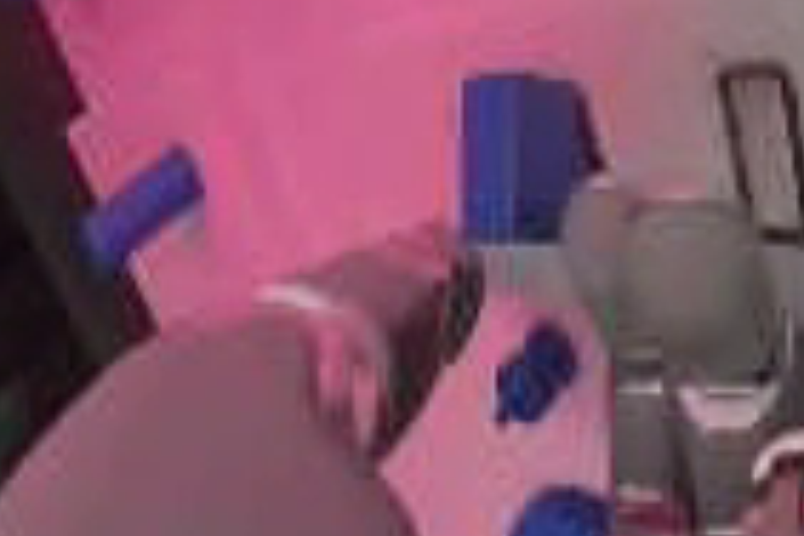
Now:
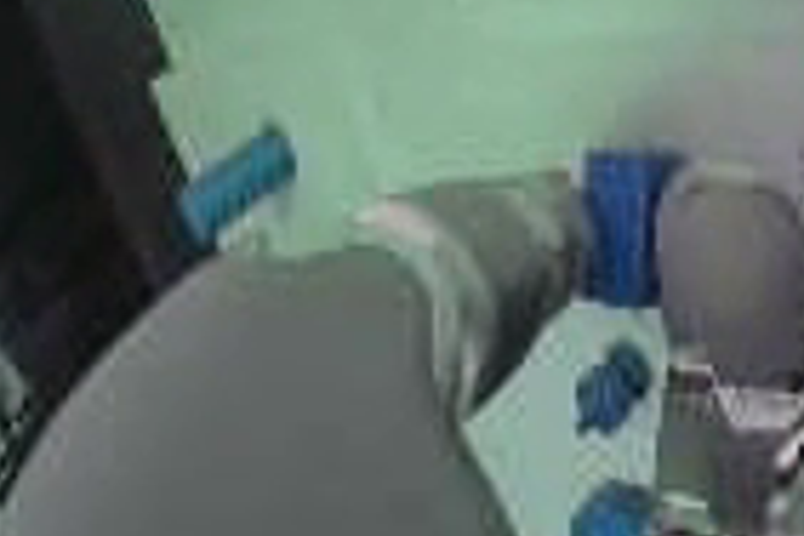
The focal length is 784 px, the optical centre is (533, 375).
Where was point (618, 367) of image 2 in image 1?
[543, 355]
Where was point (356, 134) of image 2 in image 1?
[256, 134]
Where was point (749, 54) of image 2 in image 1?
out of view
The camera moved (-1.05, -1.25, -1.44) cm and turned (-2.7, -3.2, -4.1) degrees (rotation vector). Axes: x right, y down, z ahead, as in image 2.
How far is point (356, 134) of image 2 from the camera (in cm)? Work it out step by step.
Match in image 1: (256, 134)
Lens distortion: too large to triangulate
Depth ≈ 25.2 cm
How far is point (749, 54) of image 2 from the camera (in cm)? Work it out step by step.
Match in image 1: out of view, so can't triangulate
Depth ≈ 12.8 cm
